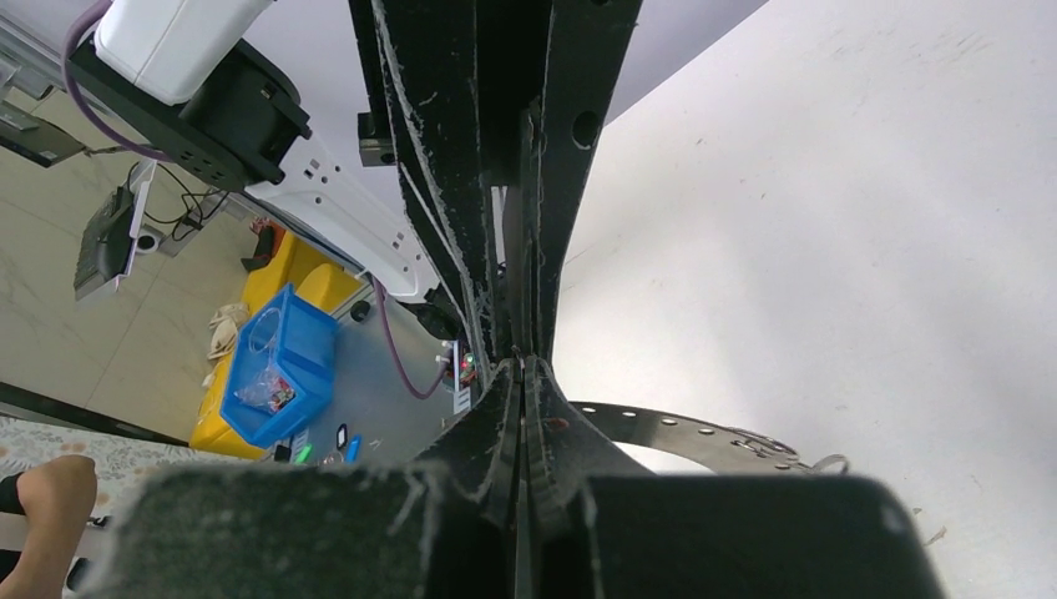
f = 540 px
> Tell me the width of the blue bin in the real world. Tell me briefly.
Roughly 24.1 cm.
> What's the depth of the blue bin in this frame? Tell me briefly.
Close to 91.7 cm.
